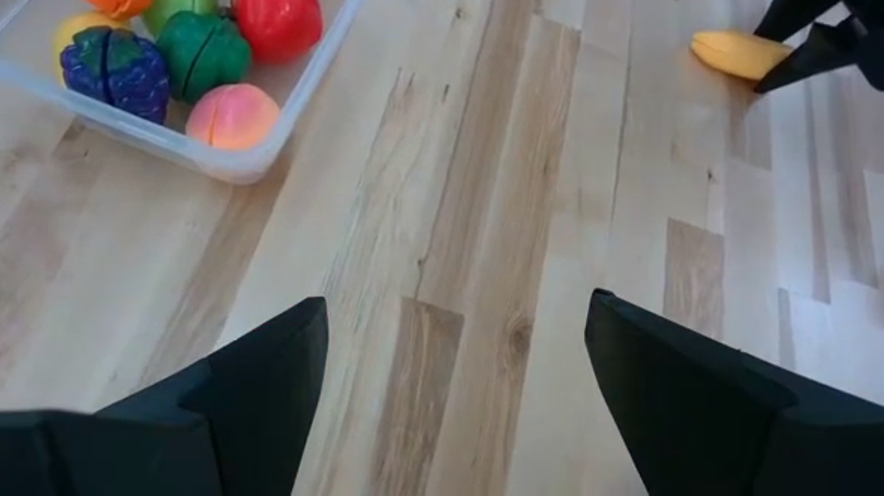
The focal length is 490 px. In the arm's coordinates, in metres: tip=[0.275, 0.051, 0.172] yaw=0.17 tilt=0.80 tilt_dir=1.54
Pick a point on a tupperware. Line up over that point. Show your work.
Tupperware: pixel (3, 17)
Where the gripper would land: (364, 399)
Gap right in the picture: about -0.199 m
Gap up in the picture: about 0.174 m
Picture right, in the arm's axes = (cos(yaw), sin(yaw)) = (cos(0.17), sin(0.17)) = (0.986, 0.169)
Picture up, in the arm's axes = (-sin(yaw), cos(yaw)) = (-0.169, 0.986)
Move = gap right * picture right + gap up * picture up = -0.199 * (0.986, 0.169) + 0.174 * (-0.169, 0.986) = (-0.226, 0.138) m
Goal = tip + move = (0.275, 0.051) + (-0.226, 0.138) = (0.049, 0.189) m
Distance to move = sqrt((-0.226)^2 + 0.138^2) = 0.265 m
Lined up before moving (within 0.02 m)? 0.265 >= 0.02, so no
